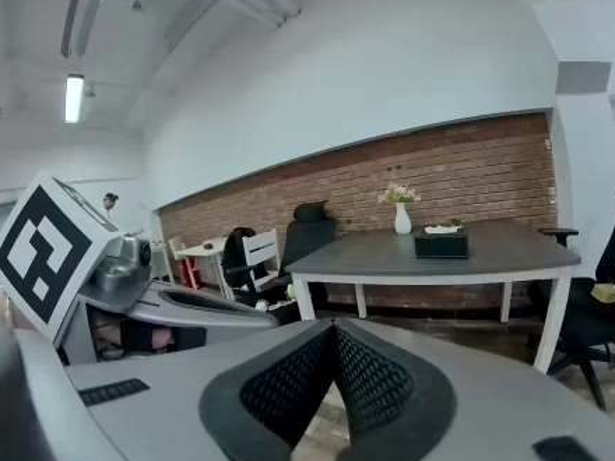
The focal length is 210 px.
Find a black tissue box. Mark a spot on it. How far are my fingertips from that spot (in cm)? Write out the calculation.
Where the fingertips would meet: pixel (327, 313), depth ≈ 10.7 cm
Black tissue box: pixel (449, 245), depth ≈ 74.8 cm
Forward = object depth - fingertip depth = 74.8 - 10.7 = 64.1 cm
Right of the fingertips ≈ 42.1 cm
Down from the fingertips ≈ 6.4 cm
Total distance = sqrt(forward^2 + right^2 + down^2) = sqrt(64.1^2 + 42.1^2 + 6.4^2) = 77.0 cm
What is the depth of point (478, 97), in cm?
106.5
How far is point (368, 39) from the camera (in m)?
1.274
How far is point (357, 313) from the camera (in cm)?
173.3
